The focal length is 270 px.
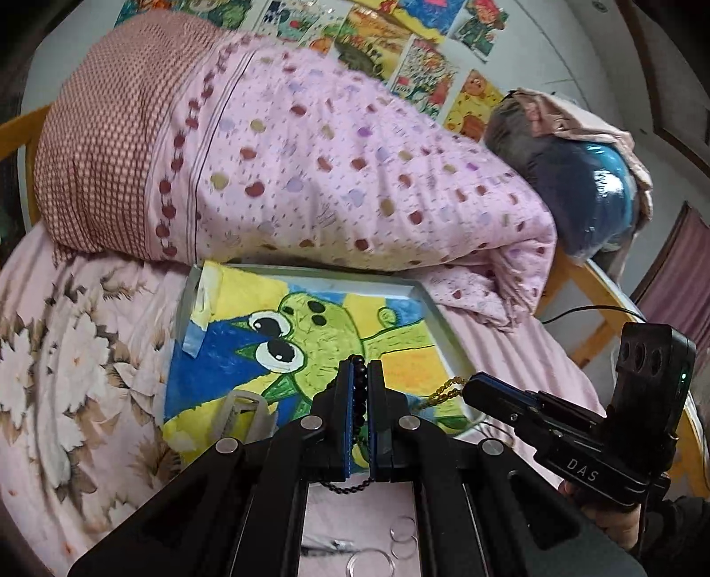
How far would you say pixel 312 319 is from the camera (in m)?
0.342

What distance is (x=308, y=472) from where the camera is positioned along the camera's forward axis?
65mm

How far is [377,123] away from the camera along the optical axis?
0.305m

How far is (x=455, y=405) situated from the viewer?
0.311 meters

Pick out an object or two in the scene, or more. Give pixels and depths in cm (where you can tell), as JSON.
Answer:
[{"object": "clear plastic stand", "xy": [239, 410]}, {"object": "gold chain", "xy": [443, 391]}, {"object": "rolled pink dotted quilt", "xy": [333, 177], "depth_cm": 26.9}, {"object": "black bead necklace", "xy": [360, 391]}, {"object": "pink bed sheet", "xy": [66, 355]}, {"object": "white tray", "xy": [437, 320], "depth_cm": 40.9}]

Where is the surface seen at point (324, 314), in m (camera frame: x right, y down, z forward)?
(-0.041, 0.020, 0.355)

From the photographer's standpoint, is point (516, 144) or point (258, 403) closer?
point (258, 403)

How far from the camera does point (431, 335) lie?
0.410 metres

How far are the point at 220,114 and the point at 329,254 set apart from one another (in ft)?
0.719

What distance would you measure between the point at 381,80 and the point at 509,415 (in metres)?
1.086

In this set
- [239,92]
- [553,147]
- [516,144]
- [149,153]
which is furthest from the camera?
[516,144]

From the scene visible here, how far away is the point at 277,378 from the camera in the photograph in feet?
0.866

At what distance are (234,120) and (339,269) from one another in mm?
249

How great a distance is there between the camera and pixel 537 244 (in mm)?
408

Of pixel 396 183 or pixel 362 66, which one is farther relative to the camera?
pixel 362 66

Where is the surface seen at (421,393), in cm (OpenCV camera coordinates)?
(8.2, 11.8, 32.3)

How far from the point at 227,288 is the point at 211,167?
0.140 metres

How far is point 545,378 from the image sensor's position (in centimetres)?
41.4
